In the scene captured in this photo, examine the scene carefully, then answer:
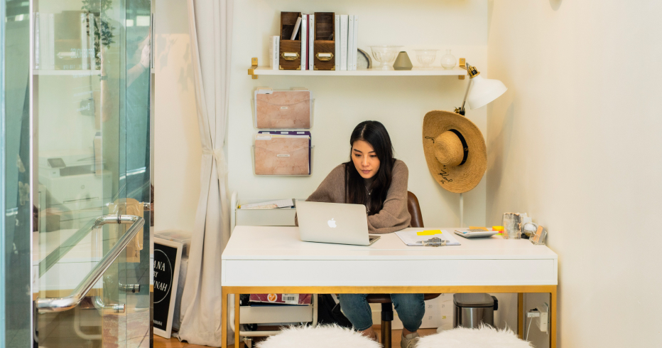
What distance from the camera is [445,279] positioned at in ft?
6.90

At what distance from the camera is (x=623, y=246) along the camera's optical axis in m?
1.73

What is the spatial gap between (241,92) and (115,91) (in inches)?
70.9

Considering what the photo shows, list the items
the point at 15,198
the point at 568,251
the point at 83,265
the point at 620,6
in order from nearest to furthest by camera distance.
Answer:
the point at 15,198 → the point at 83,265 → the point at 620,6 → the point at 568,251

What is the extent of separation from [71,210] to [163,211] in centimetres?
234

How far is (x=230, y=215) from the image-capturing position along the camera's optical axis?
3.11 metres

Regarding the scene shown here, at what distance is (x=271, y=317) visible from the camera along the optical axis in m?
2.95

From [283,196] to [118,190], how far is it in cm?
183

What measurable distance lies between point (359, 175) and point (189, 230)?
3.87 ft

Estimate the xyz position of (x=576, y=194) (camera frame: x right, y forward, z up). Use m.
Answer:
(0.87, 2.04, -0.07)

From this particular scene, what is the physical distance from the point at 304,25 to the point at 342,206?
1191 millimetres

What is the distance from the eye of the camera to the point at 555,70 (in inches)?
87.6

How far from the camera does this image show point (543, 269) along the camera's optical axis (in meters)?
2.13

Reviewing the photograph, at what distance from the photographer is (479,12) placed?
10.7 feet

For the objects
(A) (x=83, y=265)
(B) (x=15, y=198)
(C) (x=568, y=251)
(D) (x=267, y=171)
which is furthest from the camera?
(D) (x=267, y=171)

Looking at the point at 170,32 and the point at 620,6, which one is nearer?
the point at 620,6

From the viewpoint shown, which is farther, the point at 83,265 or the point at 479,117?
the point at 479,117

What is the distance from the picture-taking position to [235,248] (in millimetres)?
2127

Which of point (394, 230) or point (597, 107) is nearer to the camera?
point (597, 107)

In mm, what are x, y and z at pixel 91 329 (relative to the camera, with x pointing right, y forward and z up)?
(-523, 1249, -341)

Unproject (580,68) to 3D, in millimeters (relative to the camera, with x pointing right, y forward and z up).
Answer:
(864, 2012, 363)

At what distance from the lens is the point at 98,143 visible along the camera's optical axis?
4.35 ft

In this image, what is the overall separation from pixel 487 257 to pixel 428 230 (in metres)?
0.42
